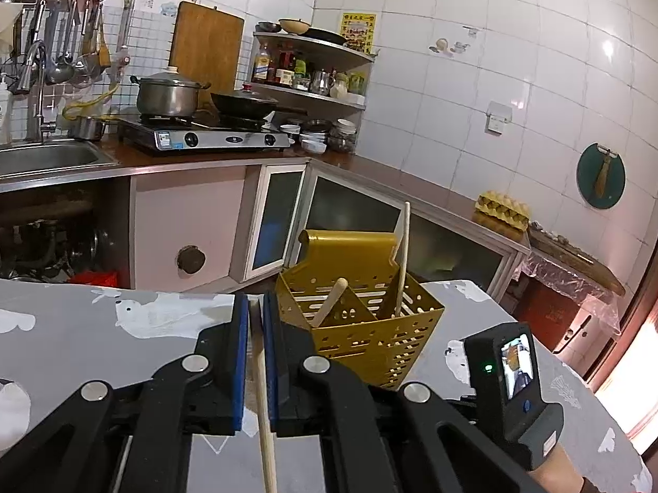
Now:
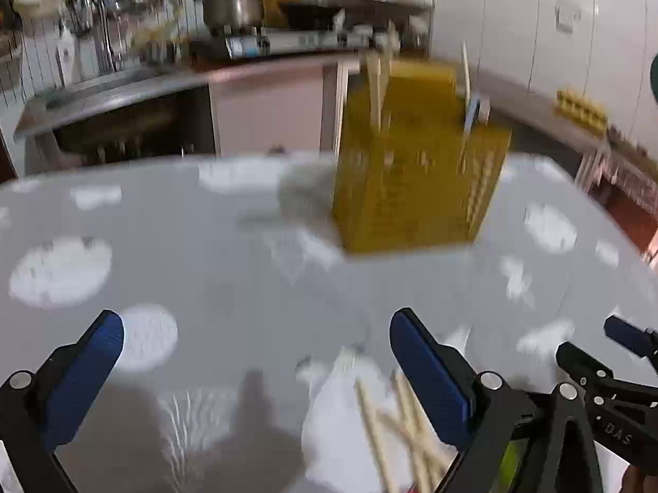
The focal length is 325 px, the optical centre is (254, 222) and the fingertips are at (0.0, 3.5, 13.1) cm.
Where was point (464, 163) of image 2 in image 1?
[395, 339]
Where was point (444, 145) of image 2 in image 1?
[375, 331]
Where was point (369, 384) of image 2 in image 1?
out of view
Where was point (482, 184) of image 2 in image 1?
[408, 349]
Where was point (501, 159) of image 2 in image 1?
[429, 327]
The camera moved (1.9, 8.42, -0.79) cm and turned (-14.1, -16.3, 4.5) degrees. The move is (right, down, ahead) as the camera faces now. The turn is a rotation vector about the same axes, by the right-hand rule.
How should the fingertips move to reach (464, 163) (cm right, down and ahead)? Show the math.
Match in image 1: (395, 339)
Lens distortion: too large to triangulate
Estimated depth ~ 23.4 cm
Right of the camera ~ 18.2 cm
Down from the camera ~ -5.1 cm
Offset = (right, down, depth) - fingertips = (18.2, -5.1, 23.4) - (0.0, 3.5, 13.1) = (18.2, -8.6, 10.3) cm
Between the fingers? no
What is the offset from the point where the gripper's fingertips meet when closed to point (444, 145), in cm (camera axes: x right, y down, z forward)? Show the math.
Match in image 1: (375, 331)
Lens distortion: too large to triangulate
Estimated depth ~ 22.4 cm
Right of the camera ~ 15.3 cm
Down from the camera ~ -6.2 cm
Offset = (right, down, depth) - fingertips = (15.3, -6.2, 22.4) - (0.0, 3.5, 13.1) = (15.3, -9.7, 9.3) cm
Between the fingers? no
